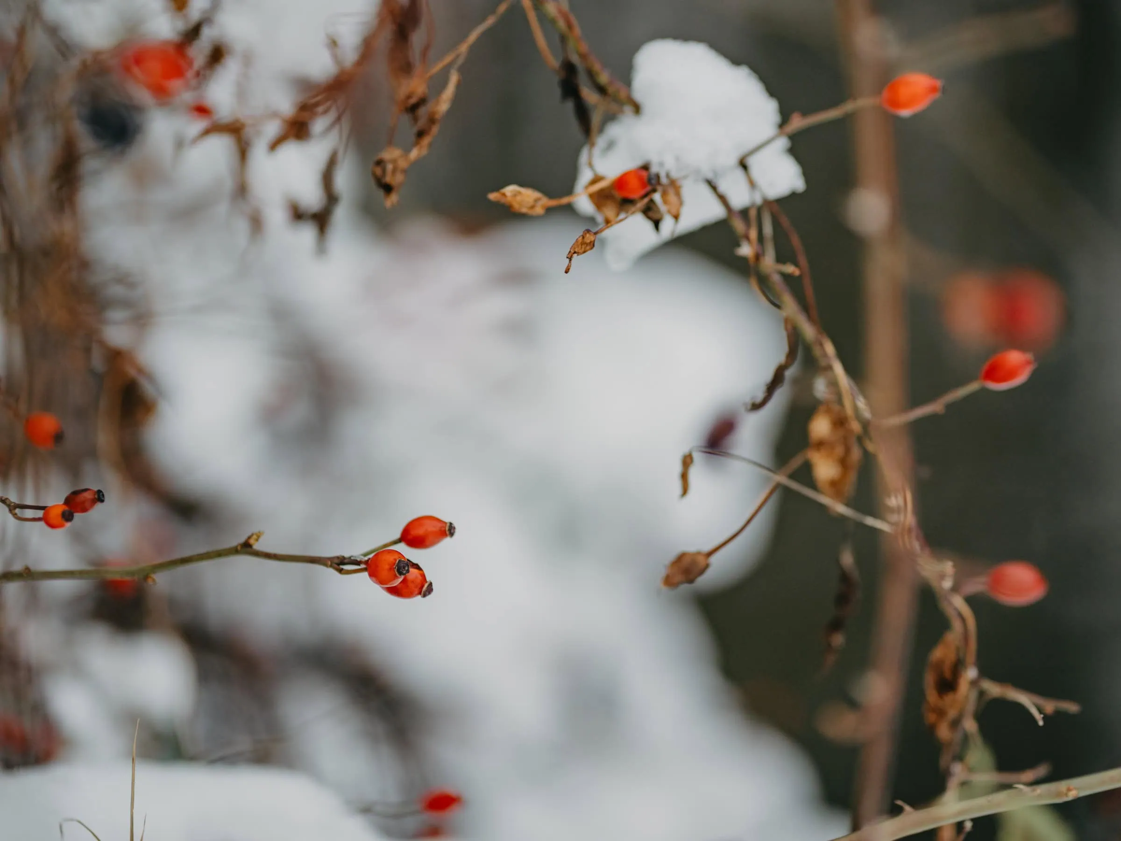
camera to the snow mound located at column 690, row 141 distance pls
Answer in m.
0.269m.
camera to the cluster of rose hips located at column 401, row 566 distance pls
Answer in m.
0.234m.
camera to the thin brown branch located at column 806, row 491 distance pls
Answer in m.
0.263m.
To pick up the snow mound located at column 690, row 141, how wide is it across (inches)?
2.6in.
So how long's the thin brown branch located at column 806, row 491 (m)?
0.059m.
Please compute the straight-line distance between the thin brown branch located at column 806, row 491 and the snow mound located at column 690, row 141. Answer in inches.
4.1in.
